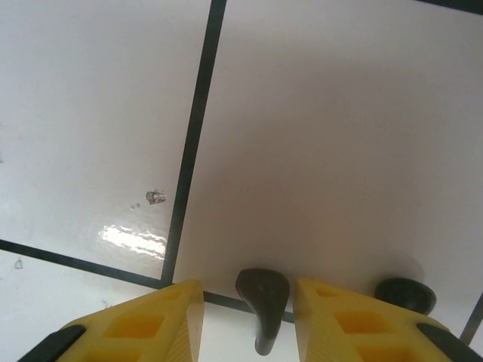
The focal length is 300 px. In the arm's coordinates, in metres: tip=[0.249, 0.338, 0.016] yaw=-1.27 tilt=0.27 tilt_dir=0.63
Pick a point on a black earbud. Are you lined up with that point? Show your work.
Black earbud: at (263, 302)
Spot straight below the gripper: (247, 294)
Gap right in the picture ≈ 0.004 m
Gap up in the picture ≈ 0.001 m
Picture right, in the arm's axes = (cos(yaw), sin(yaw)) = (cos(-1.27), sin(-1.27)) = (0.296, -0.955)
Picture up, in the arm's axes = (-sin(yaw), cos(yaw)) = (0.955, 0.296)
Move = gap right × picture right + gap up × picture up = 0.004 × (0.296, -0.955) + 0.001 × (0.955, 0.296) = (0.002, -0.004) m
Target = tip + move = (0.249, 0.338) + (0.002, -0.004) = (0.251, 0.334) m
Length of the move = √(0.002² + (-0.004)²) = 0.004 m
Lined up (within 0.02 m)? 0.004 < 0.02, so yes
